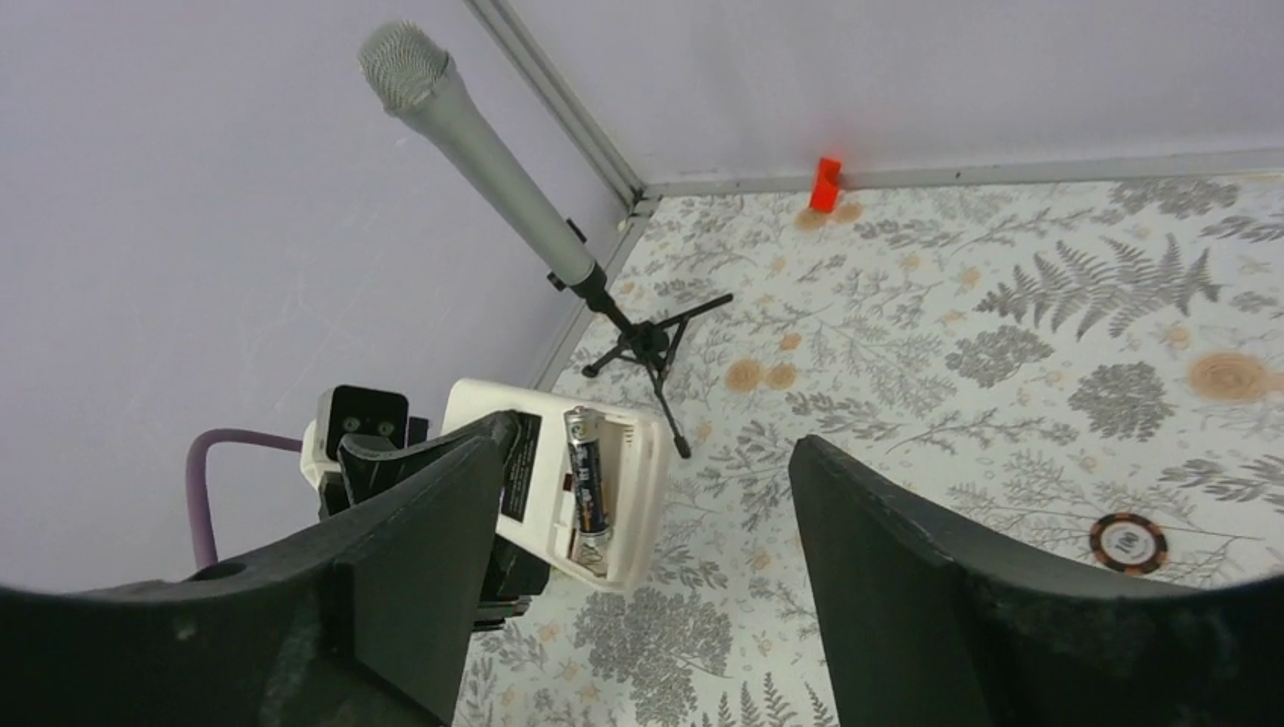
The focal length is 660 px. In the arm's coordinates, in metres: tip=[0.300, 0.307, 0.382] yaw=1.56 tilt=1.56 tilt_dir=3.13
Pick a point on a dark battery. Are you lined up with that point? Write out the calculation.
Dark battery: pixel (582, 417)
Going straight down, the gripper lands: below the image
Error right in the image ≈ -0.034 m
Error up in the image ≈ 0.034 m
Image right, in the arm's axes = (cos(yaw), sin(yaw)) = (cos(1.56), sin(1.56)) = (0.011, 1.000)
Image up, in the arm's axes = (-sin(yaw), cos(yaw)) = (-1.000, 0.011)
Move = error right · image right + error up · image up = -0.034 · (0.011, 1.000) + 0.034 · (-1.000, 0.011) = (-0.034, -0.034) m
New position = tip + move = (0.300, 0.307) + (-0.034, -0.034) = (0.266, 0.273) m
Length of the move = √((-0.034)² + (-0.034)²) = 0.048 m
Lined up (within 0.02 m)? 0.048 ≥ 0.02, so no
